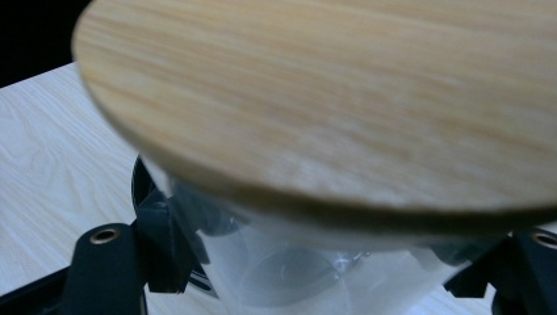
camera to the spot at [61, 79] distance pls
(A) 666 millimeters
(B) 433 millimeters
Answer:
B
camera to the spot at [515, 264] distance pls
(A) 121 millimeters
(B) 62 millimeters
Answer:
B
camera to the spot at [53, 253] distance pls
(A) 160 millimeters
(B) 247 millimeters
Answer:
B
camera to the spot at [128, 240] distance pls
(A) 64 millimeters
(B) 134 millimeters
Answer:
A
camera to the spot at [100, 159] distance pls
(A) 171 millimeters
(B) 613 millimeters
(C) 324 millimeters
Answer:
C
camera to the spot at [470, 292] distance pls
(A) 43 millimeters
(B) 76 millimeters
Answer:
B
